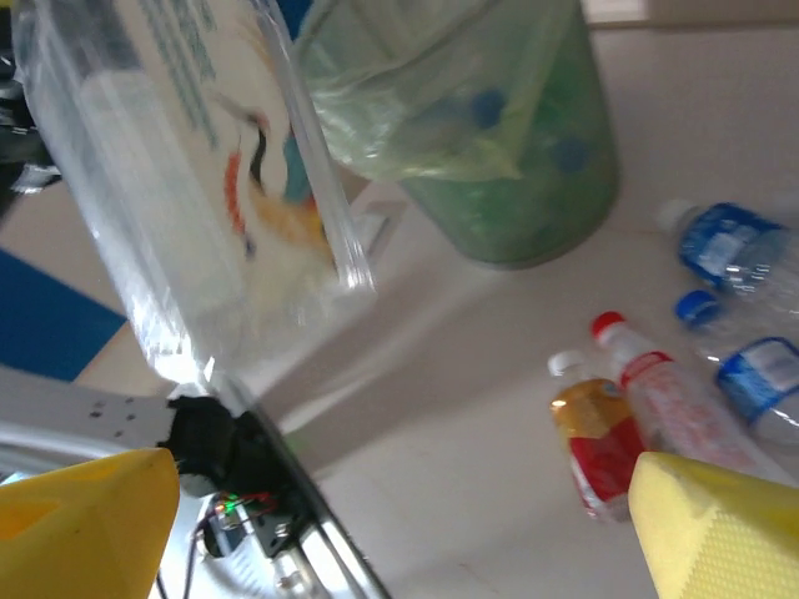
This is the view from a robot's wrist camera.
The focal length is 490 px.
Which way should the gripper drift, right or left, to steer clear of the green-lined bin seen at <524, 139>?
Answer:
Left
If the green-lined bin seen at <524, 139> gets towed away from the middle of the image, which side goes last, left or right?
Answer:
Left
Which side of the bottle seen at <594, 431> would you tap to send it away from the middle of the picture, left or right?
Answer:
Left
